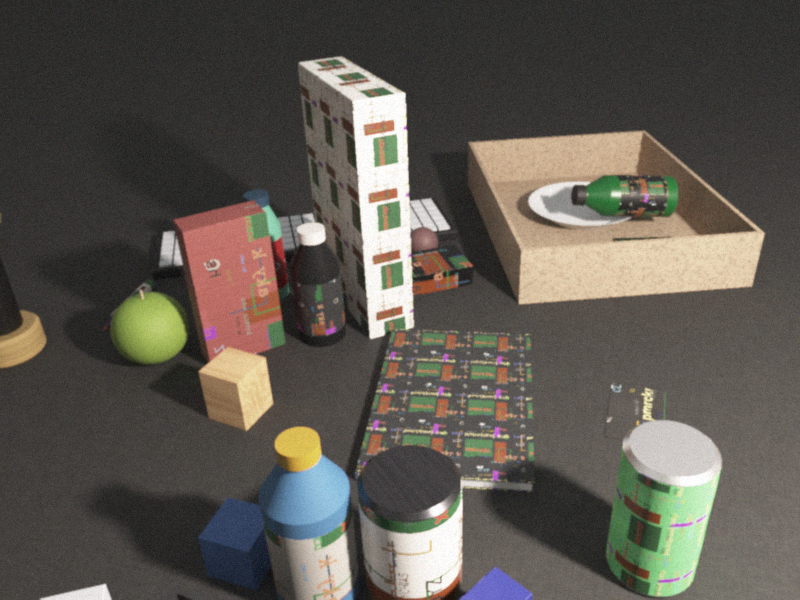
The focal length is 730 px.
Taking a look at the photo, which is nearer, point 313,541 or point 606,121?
point 313,541

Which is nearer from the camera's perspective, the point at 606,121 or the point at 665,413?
the point at 665,413

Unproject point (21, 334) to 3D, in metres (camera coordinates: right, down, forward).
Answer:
(-0.433, 0.040, 0.839)

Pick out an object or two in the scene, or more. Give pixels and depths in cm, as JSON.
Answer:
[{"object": "box", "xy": [361, 187], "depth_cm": 76.6}, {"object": "bottle", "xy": [628, 195], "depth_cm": 102.0}]

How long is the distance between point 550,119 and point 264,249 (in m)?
0.946

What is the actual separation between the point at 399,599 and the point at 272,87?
156.9 centimetres

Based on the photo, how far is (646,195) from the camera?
1023 mm

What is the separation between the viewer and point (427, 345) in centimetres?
82.6

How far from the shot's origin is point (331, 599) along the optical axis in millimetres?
536

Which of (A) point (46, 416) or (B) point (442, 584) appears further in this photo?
(A) point (46, 416)

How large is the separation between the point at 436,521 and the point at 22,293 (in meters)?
0.750

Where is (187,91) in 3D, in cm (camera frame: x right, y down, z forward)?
(-54.1, -53.1, 186.5)

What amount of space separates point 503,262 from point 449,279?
0.307 ft

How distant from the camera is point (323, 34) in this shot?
2.418 m

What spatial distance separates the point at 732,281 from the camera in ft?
3.037

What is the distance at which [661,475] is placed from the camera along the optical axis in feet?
1.615

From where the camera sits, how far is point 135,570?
1.939 ft

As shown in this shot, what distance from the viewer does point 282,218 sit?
1.128 m
